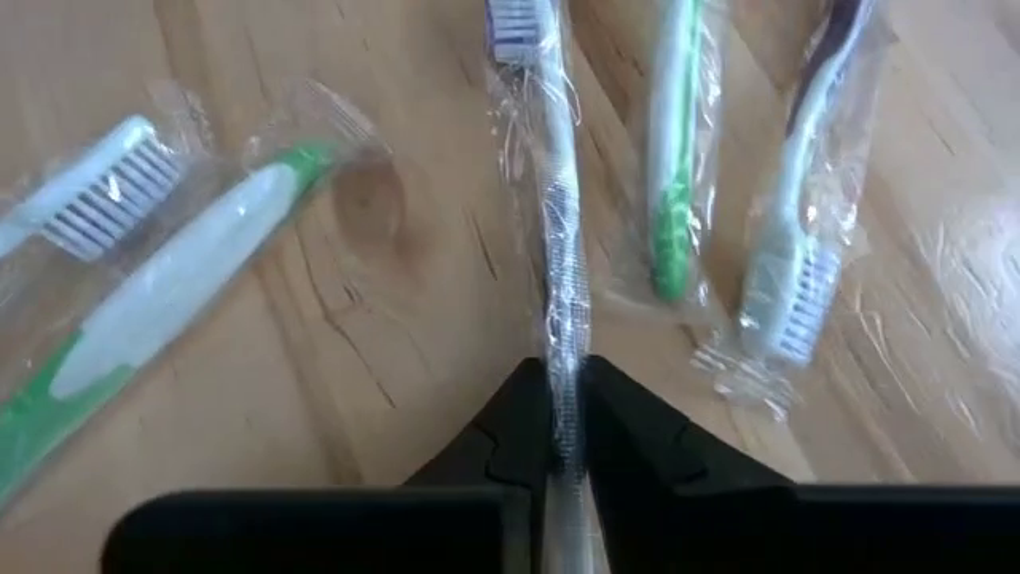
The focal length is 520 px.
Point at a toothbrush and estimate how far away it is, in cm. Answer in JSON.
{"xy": [147, 311], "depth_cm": 10.2}
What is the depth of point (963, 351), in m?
0.121
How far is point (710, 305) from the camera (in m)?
0.119
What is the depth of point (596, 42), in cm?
13.8
